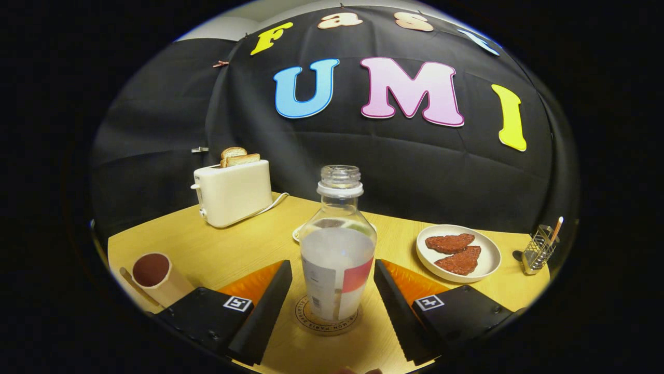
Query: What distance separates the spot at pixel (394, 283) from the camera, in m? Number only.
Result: 0.099
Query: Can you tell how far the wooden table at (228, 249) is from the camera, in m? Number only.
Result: 0.286
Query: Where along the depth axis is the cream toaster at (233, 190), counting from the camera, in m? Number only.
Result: 0.363
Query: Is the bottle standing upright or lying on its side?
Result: Standing upright
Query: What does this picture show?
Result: A fisheye view of a gripper with orange-lined jaws around a clear bottle on a wooden table, with a toaster, a cup and a plate of brown food nearby, in front of a black curtain with colourful letters.
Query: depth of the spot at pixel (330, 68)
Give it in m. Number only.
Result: 0.479
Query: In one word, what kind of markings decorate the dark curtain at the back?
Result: Letters
